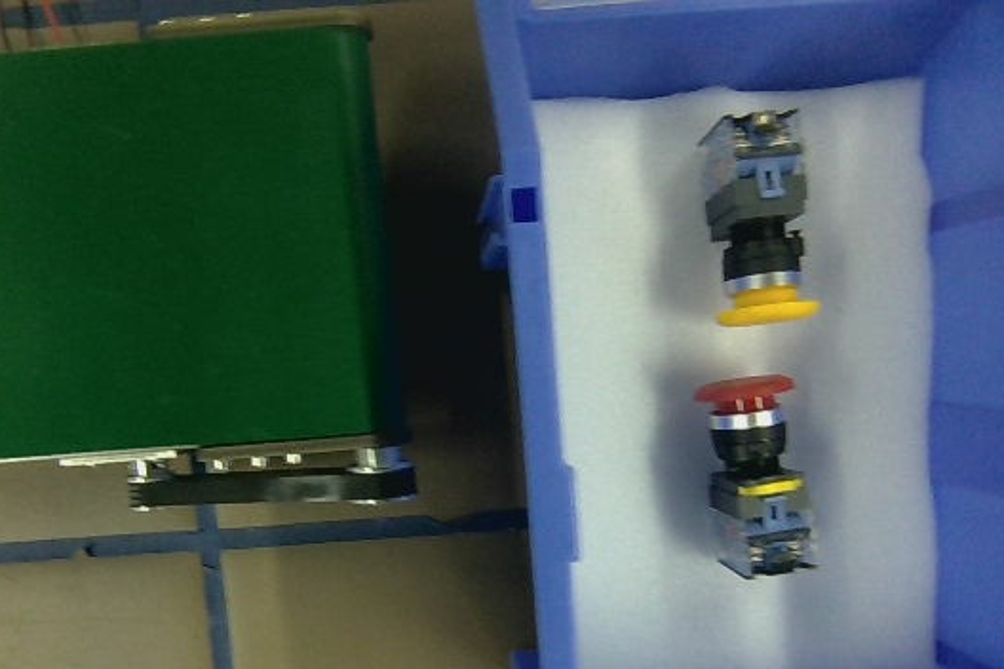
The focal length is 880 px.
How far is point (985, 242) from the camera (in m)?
0.351
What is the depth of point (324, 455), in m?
0.345
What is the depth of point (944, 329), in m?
0.381
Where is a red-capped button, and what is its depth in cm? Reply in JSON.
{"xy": [742, 394], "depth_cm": 35.6}
